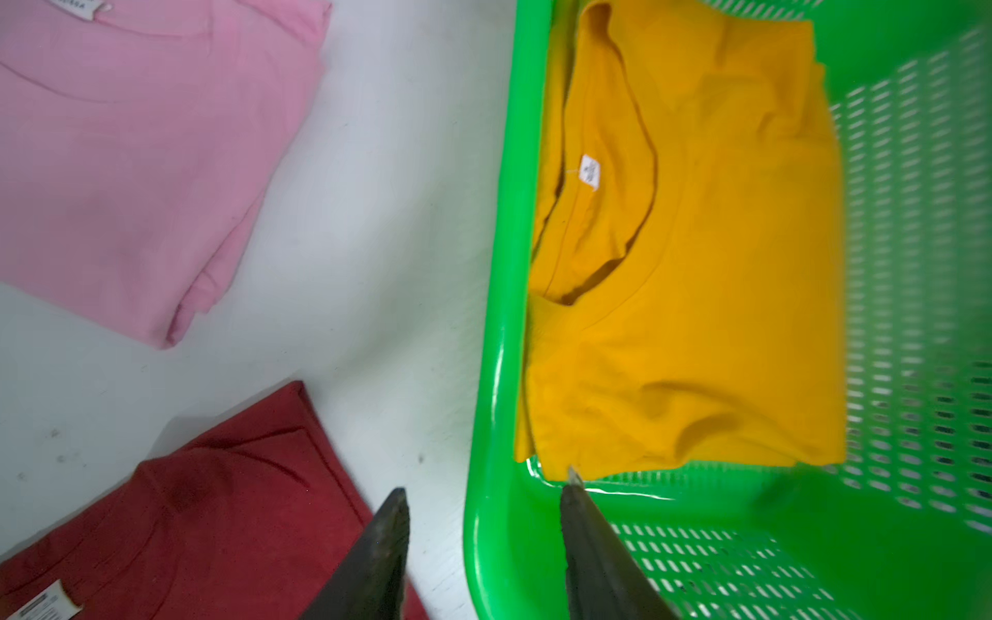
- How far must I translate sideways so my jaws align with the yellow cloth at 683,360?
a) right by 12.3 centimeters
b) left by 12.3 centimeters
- a
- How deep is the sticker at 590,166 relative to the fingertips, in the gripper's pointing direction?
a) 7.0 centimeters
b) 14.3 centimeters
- b
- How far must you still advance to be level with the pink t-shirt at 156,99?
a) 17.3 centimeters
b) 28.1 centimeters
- a
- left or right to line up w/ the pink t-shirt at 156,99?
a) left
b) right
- a
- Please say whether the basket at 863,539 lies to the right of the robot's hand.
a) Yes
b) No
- a
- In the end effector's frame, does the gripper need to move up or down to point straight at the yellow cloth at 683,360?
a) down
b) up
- a
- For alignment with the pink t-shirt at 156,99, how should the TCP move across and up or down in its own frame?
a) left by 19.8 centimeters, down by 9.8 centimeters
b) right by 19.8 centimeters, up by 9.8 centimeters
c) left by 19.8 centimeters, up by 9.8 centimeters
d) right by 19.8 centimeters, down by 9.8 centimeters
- c
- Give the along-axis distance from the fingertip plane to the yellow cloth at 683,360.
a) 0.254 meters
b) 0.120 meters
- b
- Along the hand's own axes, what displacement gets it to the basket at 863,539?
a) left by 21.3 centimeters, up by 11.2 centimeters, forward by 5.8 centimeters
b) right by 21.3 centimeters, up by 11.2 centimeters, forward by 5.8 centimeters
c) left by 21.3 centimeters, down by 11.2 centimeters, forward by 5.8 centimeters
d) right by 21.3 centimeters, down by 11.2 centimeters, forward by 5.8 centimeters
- d
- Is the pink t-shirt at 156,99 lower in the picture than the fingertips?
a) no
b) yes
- a
